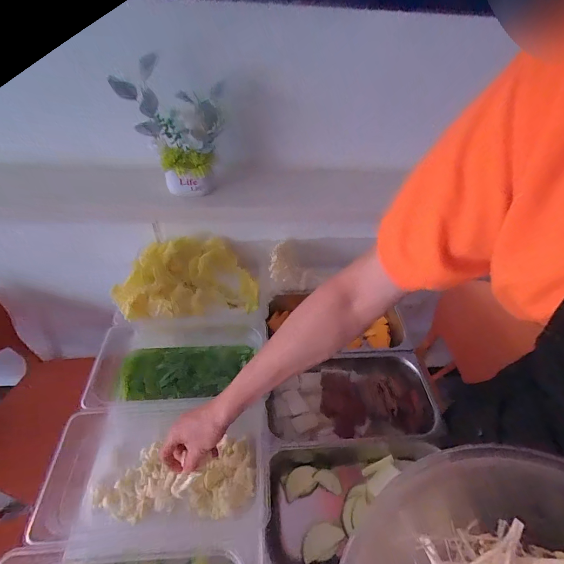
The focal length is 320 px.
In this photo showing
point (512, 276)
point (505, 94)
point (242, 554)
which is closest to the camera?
point (505, 94)

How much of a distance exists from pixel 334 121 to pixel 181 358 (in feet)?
2.85

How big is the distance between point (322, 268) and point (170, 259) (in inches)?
15.90

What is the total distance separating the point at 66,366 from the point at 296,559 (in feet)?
3.36

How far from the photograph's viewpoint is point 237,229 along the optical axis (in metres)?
0.81

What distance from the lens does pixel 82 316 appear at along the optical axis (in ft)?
3.47

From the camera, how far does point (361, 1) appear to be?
2.102 ft

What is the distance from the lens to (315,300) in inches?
15.50

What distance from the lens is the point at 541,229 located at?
0.675 ft

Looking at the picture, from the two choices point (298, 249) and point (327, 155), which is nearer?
point (298, 249)

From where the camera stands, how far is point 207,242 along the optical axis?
808 millimetres

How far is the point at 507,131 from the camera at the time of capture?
20.5cm

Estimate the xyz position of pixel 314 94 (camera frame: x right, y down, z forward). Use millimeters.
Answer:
(92, -526, 889)

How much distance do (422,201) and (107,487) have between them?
0.62 metres

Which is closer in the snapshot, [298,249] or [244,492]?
[244,492]

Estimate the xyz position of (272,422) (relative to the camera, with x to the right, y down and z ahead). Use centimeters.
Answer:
(-1.8, 25.7, 57.7)

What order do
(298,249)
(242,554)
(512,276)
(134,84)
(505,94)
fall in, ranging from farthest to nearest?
(298,249)
(134,84)
(242,554)
(512,276)
(505,94)

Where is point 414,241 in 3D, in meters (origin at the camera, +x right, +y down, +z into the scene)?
(0.118, -0.036, 0.284)

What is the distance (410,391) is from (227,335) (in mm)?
386

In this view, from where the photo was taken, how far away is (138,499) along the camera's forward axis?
513 millimetres

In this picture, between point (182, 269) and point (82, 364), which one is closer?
point (182, 269)

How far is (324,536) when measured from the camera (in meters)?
0.49

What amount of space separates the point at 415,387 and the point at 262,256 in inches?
19.27
